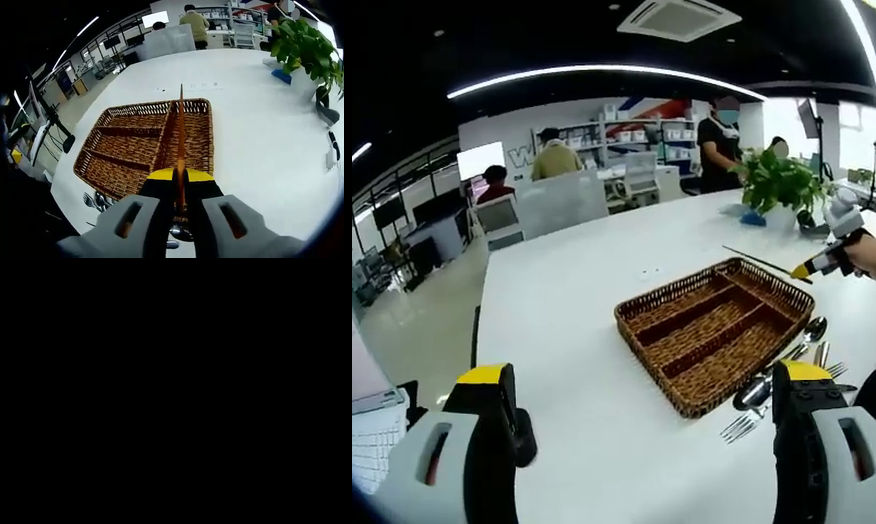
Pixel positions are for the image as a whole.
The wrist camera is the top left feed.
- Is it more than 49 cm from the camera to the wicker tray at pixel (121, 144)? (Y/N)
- N
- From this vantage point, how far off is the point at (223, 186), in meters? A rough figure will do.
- 0.17 m
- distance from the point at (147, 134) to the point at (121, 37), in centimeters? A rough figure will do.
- 573 cm
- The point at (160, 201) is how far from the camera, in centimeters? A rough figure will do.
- 6 cm
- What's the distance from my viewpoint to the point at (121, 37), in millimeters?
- 3722 mm
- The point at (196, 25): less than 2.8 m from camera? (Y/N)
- Y
